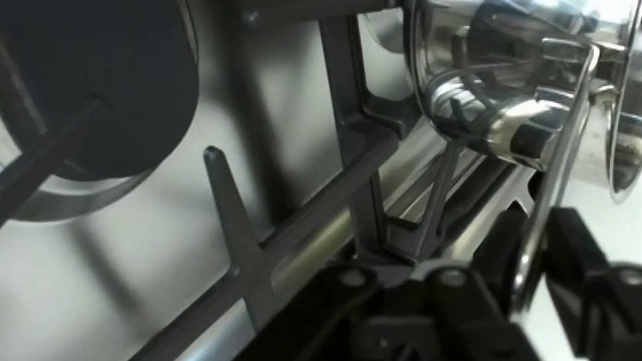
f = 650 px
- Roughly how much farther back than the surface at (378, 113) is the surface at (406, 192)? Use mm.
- 110 millimeters
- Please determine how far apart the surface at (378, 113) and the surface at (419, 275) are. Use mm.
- 209 millimeters
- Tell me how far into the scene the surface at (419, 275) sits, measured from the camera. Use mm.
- 125 millimeters
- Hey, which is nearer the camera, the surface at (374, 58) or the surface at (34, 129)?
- the surface at (34, 129)
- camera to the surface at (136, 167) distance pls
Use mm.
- 262 millimeters
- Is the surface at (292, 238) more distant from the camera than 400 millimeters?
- no
